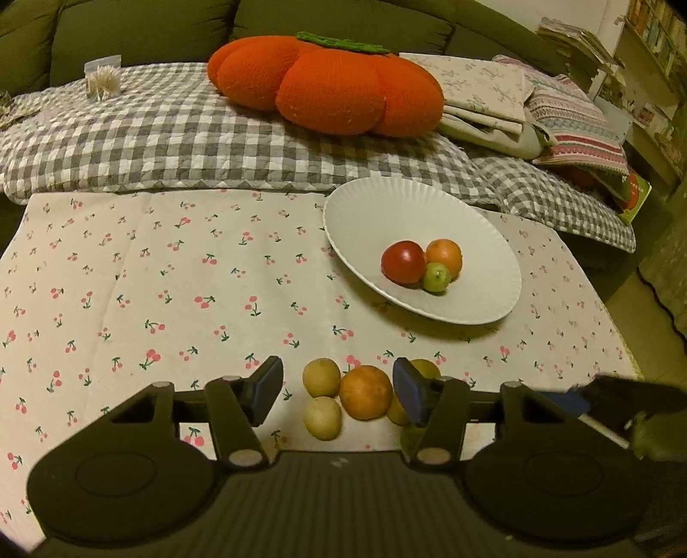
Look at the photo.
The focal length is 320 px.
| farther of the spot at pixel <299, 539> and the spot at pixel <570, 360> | The spot at pixel <570, 360> |
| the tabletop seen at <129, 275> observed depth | 0.242 m |
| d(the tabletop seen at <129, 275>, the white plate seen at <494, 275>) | 0.358 m |
